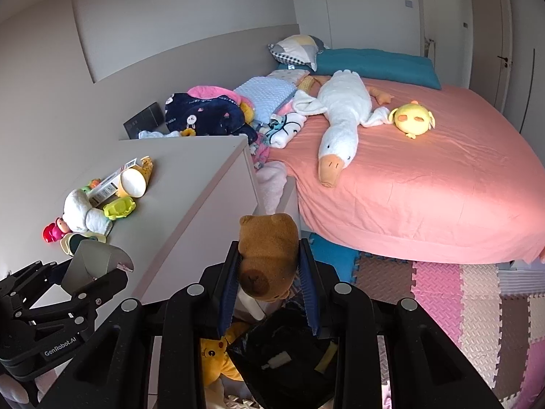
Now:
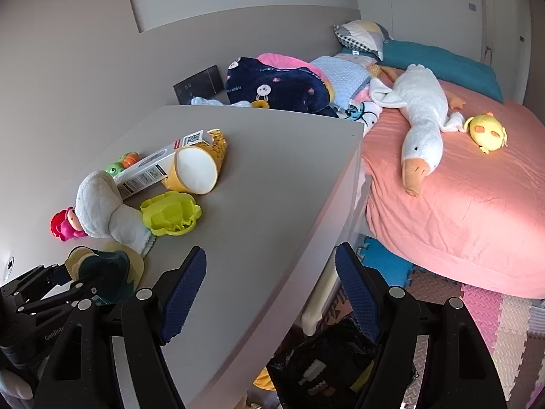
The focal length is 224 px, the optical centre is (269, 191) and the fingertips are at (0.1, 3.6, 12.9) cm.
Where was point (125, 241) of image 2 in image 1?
[95, 228]
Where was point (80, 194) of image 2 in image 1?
[66, 204]
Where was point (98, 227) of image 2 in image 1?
[79, 223]
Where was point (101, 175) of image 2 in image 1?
[79, 191]
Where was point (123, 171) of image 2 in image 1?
[91, 190]
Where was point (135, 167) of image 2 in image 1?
[99, 186]
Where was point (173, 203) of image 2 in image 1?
[120, 201]
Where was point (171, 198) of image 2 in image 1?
[119, 200]
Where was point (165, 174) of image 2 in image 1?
[117, 188]
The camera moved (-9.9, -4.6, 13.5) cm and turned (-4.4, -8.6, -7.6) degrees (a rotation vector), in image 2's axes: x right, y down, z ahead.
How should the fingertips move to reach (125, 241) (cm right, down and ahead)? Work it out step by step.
Same point in image 1: (95, 228)
Lens distortion: significant, but it mostly cancels in the depth
Corrected for the turn = (95, 228) rotated by (4.4, 8.6, 7.6) degrees = (142, 189)
Parallax in y = 189 − 241 = -52 px
Pixels from centre = 189 − 191 = -2 px
Depth = (focal length × move down − pixels from centre × move ahead) ÷ parallax = (224 × (-4.6) − (-2) × 13.5) ÷ (-52) = (-1030.4 − (-27)) ÷ (-52) = -1003.4 ÷ (-52) = 19.3 cm
Right of the camera ≈ -15.0 cm
Down from the camera ≈ 5.1 cm
Offset = (right, down, depth) − fingertips = (-15.0, 5.1, 19.3) − (0.1, 3.6, 12.9) = (-15.1, 1.5, 6.4) cm
Between the fingers? no
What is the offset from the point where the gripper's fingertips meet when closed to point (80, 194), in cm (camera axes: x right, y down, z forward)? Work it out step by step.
Same point in image 1: (66, 204)
Lens distortion: too large to triangulate
Depth ≈ 16.5 cm
Right of the camera ≈ -19.2 cm
Down from the camera ≈ 0.3 cm
Offset = (right, down, depth) − fingertips = (-19.2, 0.3, 16.5) − (0.1, 3.6, 12.9) = (-19.3, -3.3, 3.6) cm
Between the fingers? no
